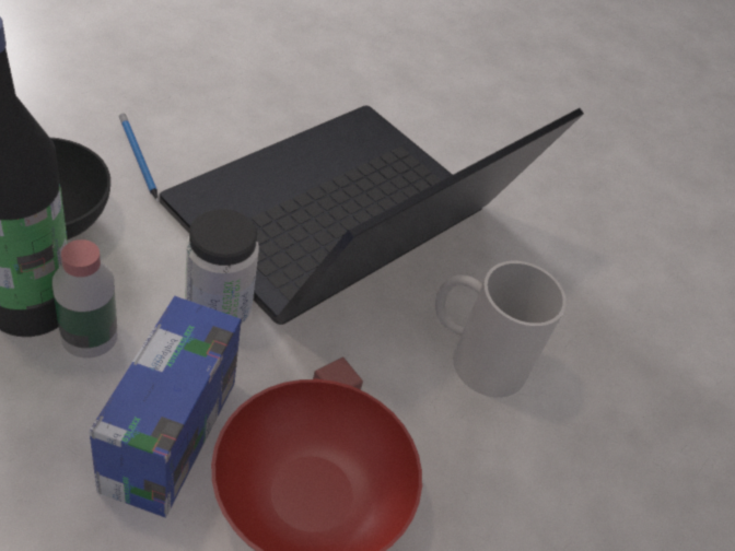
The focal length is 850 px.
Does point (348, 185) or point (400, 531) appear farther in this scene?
point (348, 185)

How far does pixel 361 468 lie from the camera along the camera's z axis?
0.736 m

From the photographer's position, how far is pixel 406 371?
0.821 meters

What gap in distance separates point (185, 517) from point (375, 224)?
0.921 feet

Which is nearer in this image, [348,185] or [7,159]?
[7,159]

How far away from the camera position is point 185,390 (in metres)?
0.651

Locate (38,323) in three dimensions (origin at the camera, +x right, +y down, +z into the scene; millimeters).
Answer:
(-293, 42, 763)

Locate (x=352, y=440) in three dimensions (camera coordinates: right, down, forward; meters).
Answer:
(-0.013, 0.144, 0.745)

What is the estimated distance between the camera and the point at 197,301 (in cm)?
78.4

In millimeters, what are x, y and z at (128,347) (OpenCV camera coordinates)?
(-219, 66, 784)

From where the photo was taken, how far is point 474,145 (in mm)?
1072

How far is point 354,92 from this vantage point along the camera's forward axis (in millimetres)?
1102

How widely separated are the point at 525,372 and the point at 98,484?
38.8cm

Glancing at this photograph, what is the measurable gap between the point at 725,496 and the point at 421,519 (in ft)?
0.973

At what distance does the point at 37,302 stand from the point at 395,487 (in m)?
0.347

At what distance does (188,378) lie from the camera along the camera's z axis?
2.162ft

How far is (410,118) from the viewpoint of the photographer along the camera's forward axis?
108.6cm

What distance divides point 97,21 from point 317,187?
0.403 metres

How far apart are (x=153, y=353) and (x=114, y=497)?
0.404 feet

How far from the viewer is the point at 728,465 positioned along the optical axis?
0.814m
